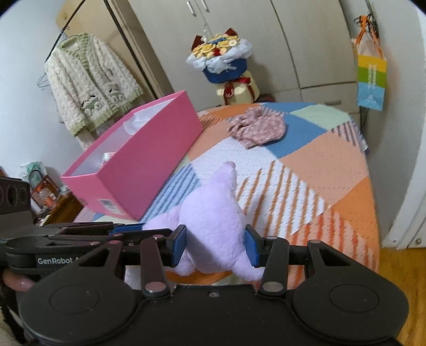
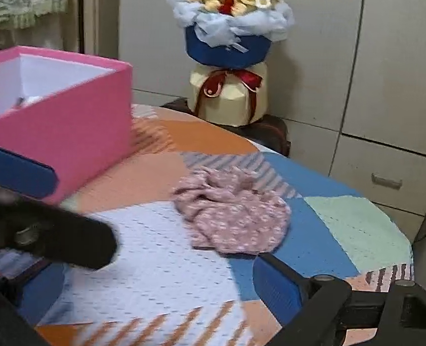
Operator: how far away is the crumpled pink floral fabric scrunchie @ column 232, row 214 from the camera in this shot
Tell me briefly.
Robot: About 302 millimeters.
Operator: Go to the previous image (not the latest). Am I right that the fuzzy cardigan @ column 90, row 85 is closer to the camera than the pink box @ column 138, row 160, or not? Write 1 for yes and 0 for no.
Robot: 0
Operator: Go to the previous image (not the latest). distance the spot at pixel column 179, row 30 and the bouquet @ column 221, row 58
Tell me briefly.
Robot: Around 425 millimeters, point to point.
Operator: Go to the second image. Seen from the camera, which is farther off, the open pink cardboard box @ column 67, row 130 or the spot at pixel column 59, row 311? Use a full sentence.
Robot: That would be the open pink cardboard box @ column 67, row 130.
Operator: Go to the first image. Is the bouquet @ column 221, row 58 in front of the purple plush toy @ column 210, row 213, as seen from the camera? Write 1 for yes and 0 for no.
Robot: 0
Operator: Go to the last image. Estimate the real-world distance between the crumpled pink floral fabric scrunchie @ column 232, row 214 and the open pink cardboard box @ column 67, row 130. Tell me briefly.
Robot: I'd say 166 millimeters.
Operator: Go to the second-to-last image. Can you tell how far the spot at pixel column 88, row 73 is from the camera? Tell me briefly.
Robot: 901 millimeters.
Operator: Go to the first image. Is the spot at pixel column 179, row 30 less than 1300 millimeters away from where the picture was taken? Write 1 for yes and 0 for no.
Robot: 1
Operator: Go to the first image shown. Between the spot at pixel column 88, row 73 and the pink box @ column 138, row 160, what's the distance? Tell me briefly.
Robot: 1095 millimeters
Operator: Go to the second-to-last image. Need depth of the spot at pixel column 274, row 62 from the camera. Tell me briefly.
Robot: Depth: 838 millimeters.
